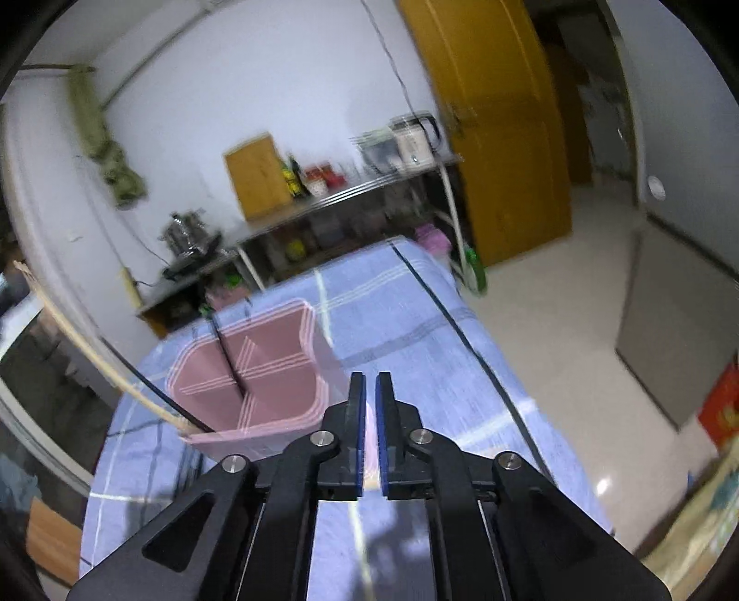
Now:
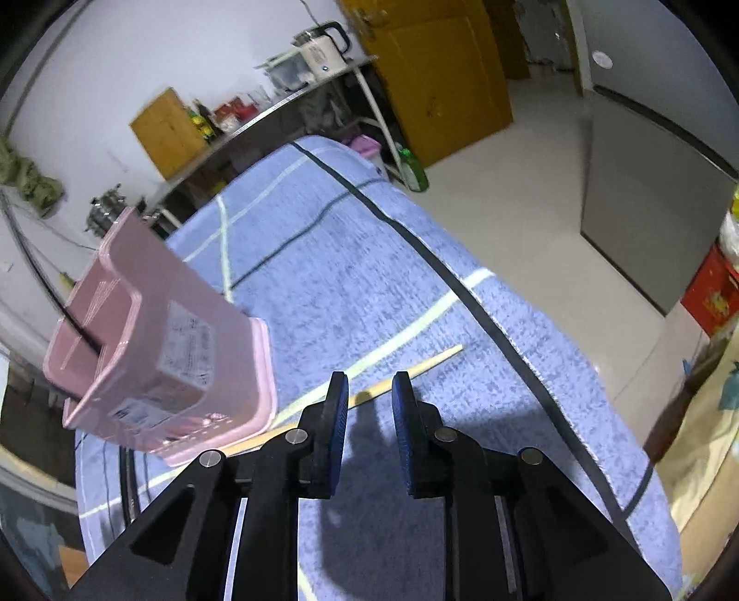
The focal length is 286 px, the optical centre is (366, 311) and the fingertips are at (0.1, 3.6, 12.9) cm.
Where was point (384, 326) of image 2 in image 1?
[462, 426]
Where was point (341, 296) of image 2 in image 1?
[436, 401]
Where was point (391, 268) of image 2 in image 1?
[472, 388]
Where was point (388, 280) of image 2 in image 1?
[469, 396]
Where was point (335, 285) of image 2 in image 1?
[431, 392]
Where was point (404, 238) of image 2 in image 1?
[483, 368]
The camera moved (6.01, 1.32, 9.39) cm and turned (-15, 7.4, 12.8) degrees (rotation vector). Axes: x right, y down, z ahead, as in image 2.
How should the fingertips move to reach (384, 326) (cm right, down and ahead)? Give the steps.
In image 1: (462, 426)
Lens distortion: too large to triangulate
Estimated depth ≈ 17.3 cm
Right of the camera = (x − centre x) × depth / focal length = (384 − 366) × 17.3 / 286 = 1.1 cm
Down from the camera = (y − centre y) × depth / focal length = (326 − 311) × 17.3 / 286 = 0.9 cm
From the fingertips = (right, down, depth) − fingertips = (1.1, 0.9, 17.3) − (0.1, 3.6, 12.9) = (1.0, -2.7, 4.4) cm
Between the fingers? no
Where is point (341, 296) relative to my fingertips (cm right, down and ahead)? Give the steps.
In image 1: (436, 401)
Lens distortion: too large to triangulate
Estimated depth ≈ 19.9 cm
Right of the camera = (x − centre x) × depth / focal length = (341 − 366) × 19.9 / 286 = -1.7 cm
Down from the camera = (y − centre y) × depth / focal length = (296 − 311) × 19.9 / 286 = -1.0 cm
From the fingertips = (right, down, depth) − fingertips = (-1.7, -1.0, 19.9) − (0.1, 3.6, 12.9) = (-1.8, -4.6, 7.0) cm
Between the fingers? no
